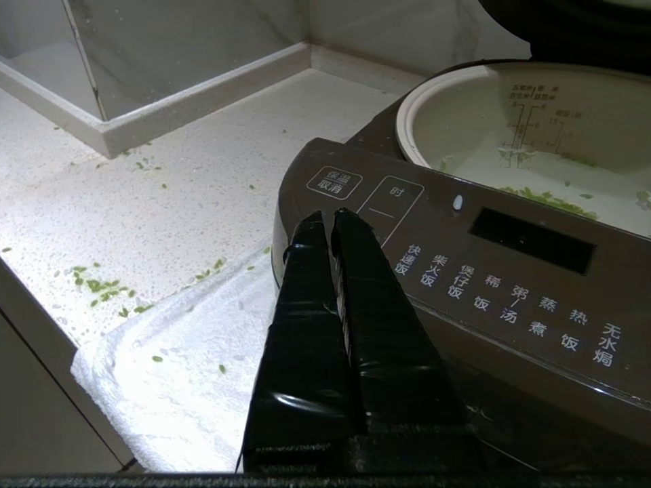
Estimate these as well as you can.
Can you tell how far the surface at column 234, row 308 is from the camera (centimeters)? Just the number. 38.1
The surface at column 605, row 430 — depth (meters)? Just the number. 0.128
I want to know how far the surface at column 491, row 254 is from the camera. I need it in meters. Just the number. 0.167
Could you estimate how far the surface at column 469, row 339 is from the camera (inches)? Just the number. 5.7
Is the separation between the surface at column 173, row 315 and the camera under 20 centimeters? Nope
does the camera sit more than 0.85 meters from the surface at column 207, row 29 Nope
